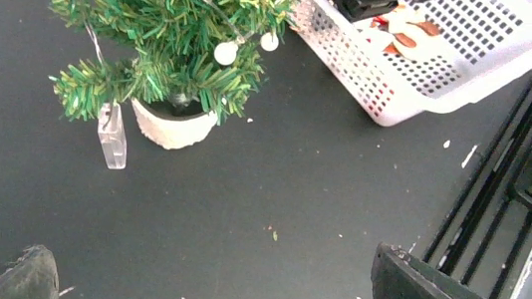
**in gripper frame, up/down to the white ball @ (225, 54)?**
0.2 cm up

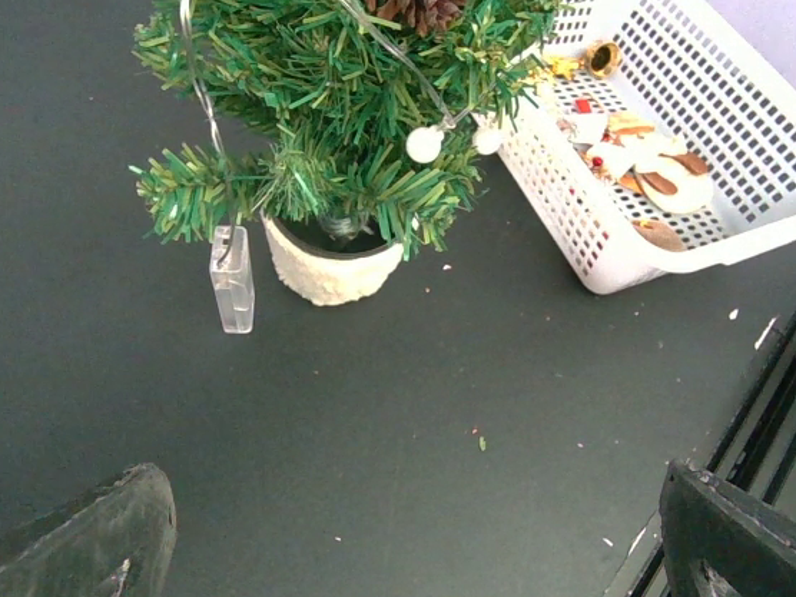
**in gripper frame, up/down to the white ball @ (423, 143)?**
2.8 cm up

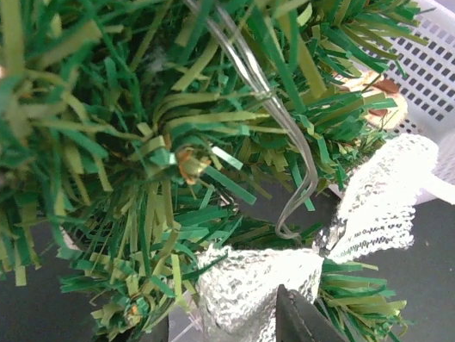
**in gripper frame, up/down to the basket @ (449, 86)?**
1.2 cm up

